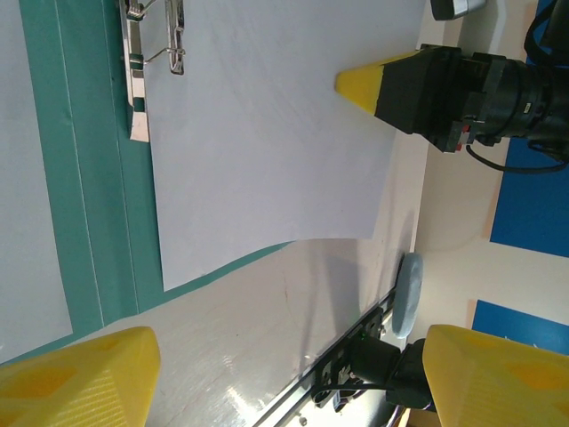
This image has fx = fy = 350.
Query: To move the metal clip at x=131, y=30 off the picture by the shortest route, should it be slid right or left?
Result: left
Query: Which way, right or left, is the wrong direction to pan the camera to centre the metal clip at x=131, y=30?
Result: right
